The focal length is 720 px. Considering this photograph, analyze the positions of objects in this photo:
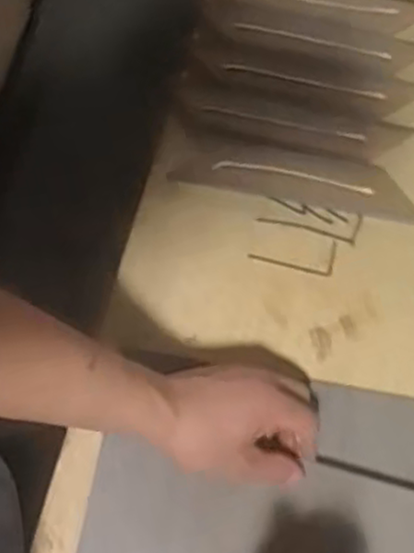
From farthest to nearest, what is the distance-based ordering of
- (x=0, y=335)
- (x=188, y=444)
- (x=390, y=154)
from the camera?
(x=390, y=154), (x=188, y=444), (x=0, y=335)

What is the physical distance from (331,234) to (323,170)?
5.9 centimetres

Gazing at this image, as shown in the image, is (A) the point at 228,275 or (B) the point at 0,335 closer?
(B) the point at 0,335

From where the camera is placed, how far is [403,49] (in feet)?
2.21

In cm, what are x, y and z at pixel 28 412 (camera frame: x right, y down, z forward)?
(-10.9, 8.2, 44.3)

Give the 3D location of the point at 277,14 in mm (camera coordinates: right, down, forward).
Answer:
(69, -253, 684)

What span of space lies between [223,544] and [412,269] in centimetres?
27.2

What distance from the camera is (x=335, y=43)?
0.67 metres

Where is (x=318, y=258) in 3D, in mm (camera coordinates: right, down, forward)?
(97, -16, 623)

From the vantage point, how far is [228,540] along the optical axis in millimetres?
555

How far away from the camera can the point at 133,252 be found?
2.036ft

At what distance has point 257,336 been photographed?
1.980 ft

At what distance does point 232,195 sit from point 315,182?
75 millimetres

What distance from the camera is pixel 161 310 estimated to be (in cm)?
60.9

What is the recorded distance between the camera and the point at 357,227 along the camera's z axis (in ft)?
2.06

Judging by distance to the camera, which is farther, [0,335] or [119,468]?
[119,468]

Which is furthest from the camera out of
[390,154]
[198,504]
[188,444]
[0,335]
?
[390,154]

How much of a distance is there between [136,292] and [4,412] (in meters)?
0.20

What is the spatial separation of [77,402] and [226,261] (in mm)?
219

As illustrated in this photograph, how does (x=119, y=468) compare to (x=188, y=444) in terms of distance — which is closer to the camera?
(x=188, y=444)

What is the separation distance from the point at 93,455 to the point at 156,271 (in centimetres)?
15.7

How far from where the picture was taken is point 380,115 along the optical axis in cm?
65.0

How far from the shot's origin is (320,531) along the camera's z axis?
0.54 m
